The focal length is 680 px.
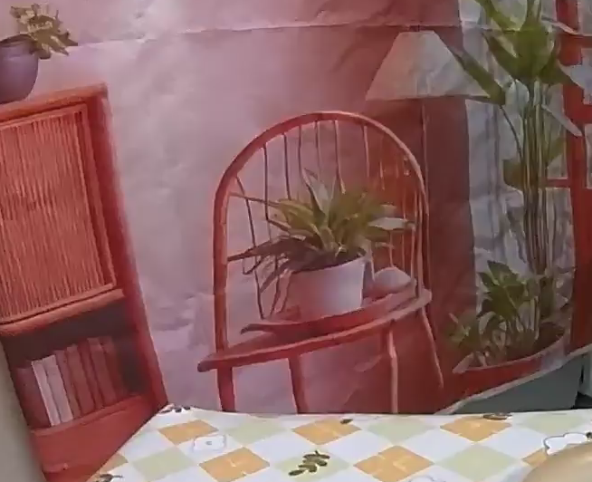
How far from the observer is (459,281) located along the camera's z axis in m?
1.252

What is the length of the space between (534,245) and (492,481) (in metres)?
0.875

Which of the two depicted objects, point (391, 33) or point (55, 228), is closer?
point (55, 228)

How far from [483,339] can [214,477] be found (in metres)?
0.817

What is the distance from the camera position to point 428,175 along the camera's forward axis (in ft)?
3.877

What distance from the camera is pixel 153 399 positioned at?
97.8 centimetres

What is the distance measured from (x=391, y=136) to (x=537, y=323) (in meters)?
0.551

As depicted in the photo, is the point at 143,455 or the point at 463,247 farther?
the point at 463,247

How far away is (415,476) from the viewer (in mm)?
575

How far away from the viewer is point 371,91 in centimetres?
110.2

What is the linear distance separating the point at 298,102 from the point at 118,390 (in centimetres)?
50.6

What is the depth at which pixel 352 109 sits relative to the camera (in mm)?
1088

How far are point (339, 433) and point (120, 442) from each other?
16.85 inches

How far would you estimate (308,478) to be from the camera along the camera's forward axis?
0.598 metres

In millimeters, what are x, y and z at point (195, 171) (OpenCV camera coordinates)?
(-147, -102, 977)

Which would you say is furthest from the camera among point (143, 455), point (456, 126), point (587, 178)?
point (587, 178)

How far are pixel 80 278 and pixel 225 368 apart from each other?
0.277 metres

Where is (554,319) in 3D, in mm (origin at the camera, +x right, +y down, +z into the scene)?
(560, 163, 1392)

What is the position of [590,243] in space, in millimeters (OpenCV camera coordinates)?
(651, -7, 1411)

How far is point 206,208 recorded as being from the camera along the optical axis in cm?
99.3

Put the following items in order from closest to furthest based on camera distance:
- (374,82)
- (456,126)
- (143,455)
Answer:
1. (143,455)
2. (374,82)
3. (456,126)

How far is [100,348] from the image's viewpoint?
0.929m

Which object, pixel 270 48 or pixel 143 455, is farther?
pixel 270 48
